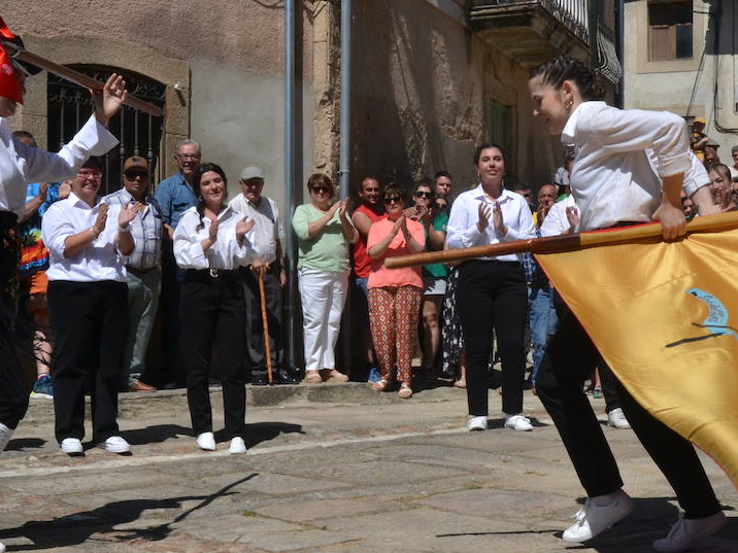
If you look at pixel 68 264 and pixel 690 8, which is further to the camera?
pixel 690 8

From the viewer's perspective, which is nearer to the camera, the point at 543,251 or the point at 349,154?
the point at 543,251

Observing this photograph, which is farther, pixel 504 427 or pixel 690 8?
pixel 690 8

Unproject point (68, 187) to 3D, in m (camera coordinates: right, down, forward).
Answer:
(-1.90, -0.56, 8.79)

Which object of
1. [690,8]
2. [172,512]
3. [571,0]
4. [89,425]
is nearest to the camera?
[172,512]

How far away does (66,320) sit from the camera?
28.1 ft

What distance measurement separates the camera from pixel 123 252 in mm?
8773

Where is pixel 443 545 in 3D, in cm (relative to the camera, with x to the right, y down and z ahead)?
(30, 107, 537)

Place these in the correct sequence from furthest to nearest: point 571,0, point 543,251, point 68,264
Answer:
1. point 571,0
2. point 68,264
3. point 543,251

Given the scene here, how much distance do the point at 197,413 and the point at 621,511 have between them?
4.17 m

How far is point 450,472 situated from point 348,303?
628 cm

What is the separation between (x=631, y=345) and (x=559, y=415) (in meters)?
0.73

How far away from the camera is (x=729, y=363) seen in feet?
14.3

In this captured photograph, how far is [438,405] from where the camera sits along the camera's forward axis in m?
11.9

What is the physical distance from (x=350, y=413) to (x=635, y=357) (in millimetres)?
6879

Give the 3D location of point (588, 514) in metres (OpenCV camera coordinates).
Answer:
(0.86, 0.93, 5.29)

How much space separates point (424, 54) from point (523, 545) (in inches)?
484

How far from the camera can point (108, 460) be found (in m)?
8.34

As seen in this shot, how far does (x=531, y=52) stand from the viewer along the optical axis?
20.4 m

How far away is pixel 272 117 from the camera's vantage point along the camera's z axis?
1398 cm

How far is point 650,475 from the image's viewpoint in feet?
23.7

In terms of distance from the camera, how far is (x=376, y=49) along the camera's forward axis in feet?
51.2

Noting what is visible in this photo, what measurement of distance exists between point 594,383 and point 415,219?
229 cm
